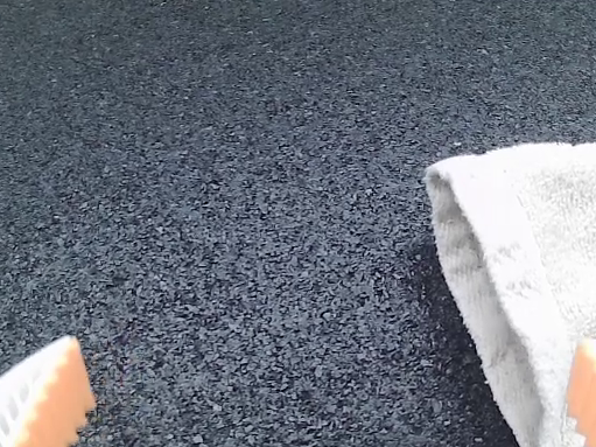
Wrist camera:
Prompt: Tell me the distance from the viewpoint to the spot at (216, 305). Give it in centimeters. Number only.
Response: 19.5

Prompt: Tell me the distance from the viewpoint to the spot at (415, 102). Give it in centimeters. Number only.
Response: 23.9

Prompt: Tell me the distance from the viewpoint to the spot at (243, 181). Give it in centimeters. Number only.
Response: 22.0

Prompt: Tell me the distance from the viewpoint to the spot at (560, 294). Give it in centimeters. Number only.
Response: 17.0

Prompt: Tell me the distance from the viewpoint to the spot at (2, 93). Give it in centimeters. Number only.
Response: 24.8

